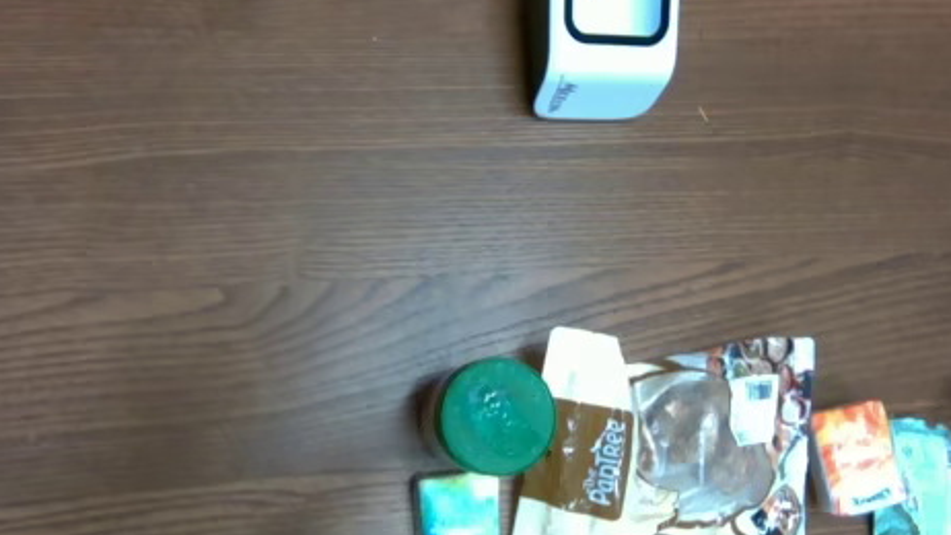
<question>Planning a pinch grasp: is the ribbed green lid at (497, 404) narrower than the 12 centimetres finger gap? (Y/N)</question>
<answer>Y</answer>
<question>Please report the distance between the lens and the ribbed green lid at (497, 404). (Unit: cm)</question>
<answer>36.9 centimetres</answer>
